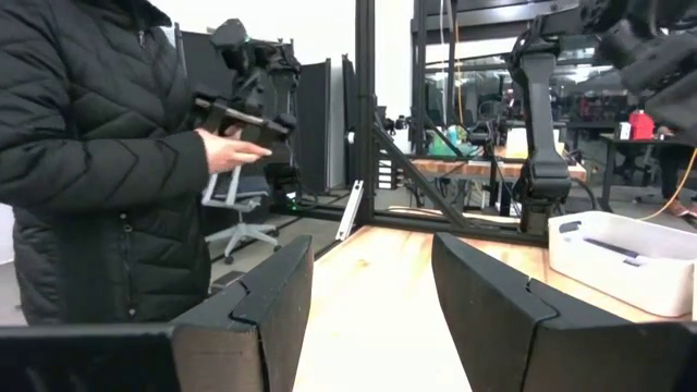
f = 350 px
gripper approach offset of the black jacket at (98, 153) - 0.316m.
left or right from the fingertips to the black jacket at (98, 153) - Left.
